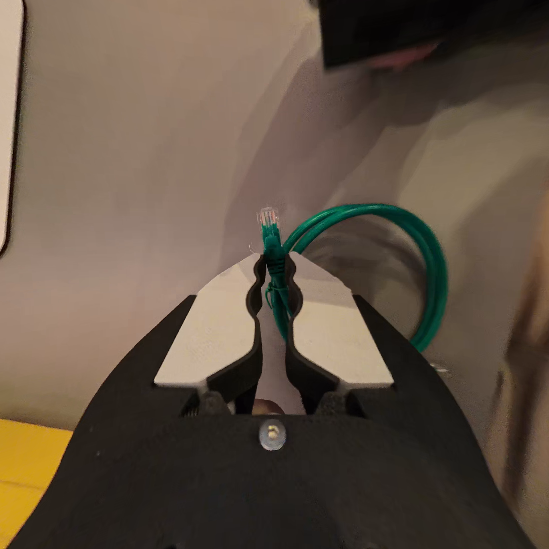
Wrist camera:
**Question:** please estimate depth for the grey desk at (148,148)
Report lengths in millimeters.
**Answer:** 181 millimeters, roughly.

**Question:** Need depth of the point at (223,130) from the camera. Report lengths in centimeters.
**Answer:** Around 17.7 centimeters.

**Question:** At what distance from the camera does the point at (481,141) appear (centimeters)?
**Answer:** It's 16.8 centimeters away.

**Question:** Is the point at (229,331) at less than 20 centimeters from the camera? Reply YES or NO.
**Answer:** YES.

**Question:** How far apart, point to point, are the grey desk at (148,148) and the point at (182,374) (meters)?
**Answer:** Approximately 0.186 meters.

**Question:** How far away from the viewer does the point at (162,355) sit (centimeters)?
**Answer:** About 7.0 centimeters from the camera.

